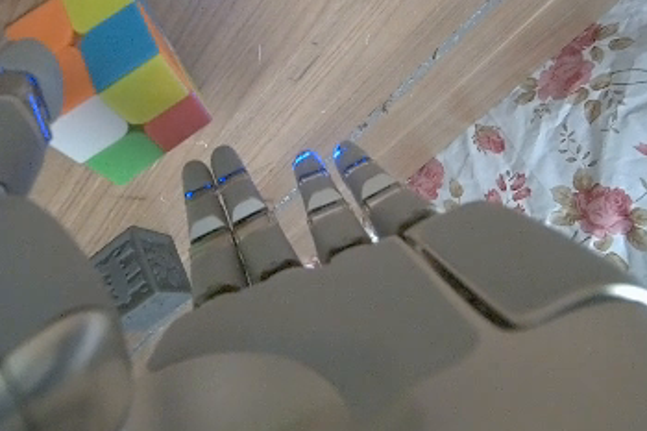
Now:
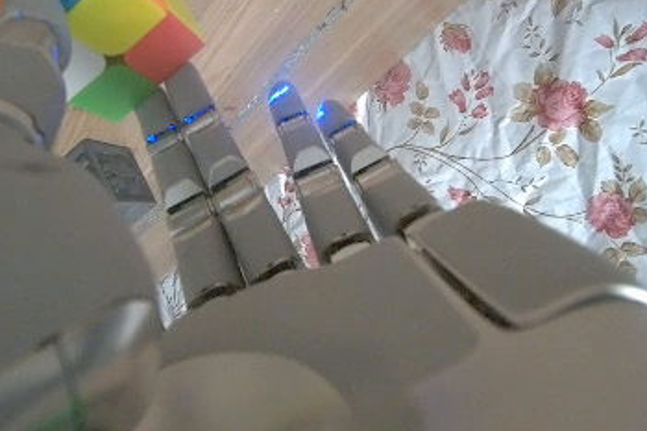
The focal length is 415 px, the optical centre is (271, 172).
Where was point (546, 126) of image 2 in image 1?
[590, 232]
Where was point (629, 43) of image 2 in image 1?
out of view
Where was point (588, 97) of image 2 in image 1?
[633, 204]
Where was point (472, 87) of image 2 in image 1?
[508, 188]
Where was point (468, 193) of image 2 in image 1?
hidden
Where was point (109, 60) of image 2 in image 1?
moved
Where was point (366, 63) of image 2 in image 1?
[401, 160]
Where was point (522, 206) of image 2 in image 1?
hidden
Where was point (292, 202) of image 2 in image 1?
hidden
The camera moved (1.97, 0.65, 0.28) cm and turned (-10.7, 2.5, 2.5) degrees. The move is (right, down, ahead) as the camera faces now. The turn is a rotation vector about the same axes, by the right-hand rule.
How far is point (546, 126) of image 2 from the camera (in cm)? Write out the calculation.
Same point in image 1: (590, 232)
Lens distortion: small
Corrected for the turn = (590, 232) rotated by (10.7, -2.5, -2.5) degrees = (561, 140)
Disparity in x = 561 − 546 = 15 px
Pixels from centre = 561 − 271 = 290 px
Depth = (focal length × move right − pixels from centre × move ahead) ÷ disparity = (415 × 1.97 − 290 × 0.28) ÷ 15 = (817.55 − 81.2) ÷ 15 = 736.35 ÷ 15 = 49.1 cm
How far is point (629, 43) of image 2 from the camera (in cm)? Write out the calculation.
Same point in image 1: out of view, so can't triangulate
Depth by eye ≈ 43.0 cm
